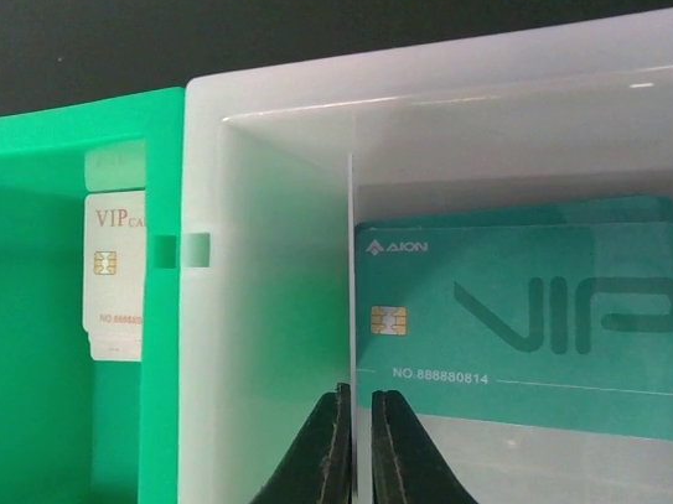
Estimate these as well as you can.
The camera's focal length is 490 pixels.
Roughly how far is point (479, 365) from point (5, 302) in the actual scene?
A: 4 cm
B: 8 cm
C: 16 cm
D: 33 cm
C
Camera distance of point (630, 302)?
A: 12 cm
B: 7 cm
A
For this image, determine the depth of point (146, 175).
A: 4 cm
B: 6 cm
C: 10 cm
C
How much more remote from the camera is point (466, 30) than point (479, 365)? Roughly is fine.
2 cm
